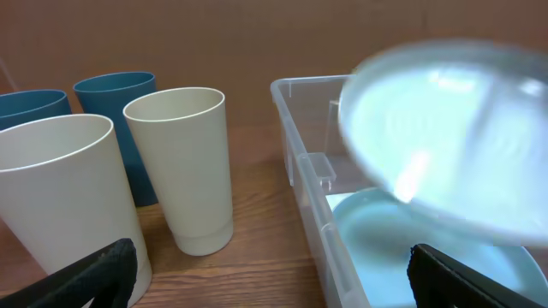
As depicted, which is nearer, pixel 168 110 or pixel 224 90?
pixel 168 110

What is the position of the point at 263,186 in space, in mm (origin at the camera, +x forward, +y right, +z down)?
(418, -18, 47)

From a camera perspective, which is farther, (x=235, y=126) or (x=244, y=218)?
(x=235, y=126)

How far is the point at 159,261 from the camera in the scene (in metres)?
0.304

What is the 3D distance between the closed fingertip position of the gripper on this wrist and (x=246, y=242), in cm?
24.0

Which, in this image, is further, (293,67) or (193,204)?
(293,67)

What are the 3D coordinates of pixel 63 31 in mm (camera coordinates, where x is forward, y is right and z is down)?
(495, -381, -223)

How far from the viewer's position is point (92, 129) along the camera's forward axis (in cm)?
23.1

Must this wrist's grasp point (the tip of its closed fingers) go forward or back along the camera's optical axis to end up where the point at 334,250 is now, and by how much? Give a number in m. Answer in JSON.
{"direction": "forward", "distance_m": 0.058}

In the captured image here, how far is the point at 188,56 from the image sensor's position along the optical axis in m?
0.538

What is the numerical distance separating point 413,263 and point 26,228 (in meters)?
0.226

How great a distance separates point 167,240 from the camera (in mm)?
330

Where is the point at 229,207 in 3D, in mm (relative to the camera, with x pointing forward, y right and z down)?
(307, -50, 58)

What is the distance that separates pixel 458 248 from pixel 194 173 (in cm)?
27.4

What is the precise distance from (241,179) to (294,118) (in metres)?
0.128

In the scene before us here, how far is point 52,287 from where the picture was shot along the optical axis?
0.203ft

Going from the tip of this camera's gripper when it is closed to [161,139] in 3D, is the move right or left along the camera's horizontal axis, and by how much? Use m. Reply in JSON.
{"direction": "left", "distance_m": 0.090}

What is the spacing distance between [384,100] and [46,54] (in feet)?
1.960

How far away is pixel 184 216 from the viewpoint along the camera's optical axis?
0.274 m

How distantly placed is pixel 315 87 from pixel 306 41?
0.569 feet

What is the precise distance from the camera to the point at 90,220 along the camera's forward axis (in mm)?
193

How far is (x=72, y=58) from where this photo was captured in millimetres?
518

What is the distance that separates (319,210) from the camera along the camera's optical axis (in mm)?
181

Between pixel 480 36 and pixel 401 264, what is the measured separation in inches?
22.42

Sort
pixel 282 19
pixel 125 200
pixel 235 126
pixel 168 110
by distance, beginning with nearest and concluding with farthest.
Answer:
1. pixel 125 200
2. pixel 168 110
3. pixel 282 19
4. pixel 235 126

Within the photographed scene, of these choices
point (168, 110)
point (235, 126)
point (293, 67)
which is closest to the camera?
point (168, 110)

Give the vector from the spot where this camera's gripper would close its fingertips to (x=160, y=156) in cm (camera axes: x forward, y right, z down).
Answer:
(13.8, -9.5, -3.2)
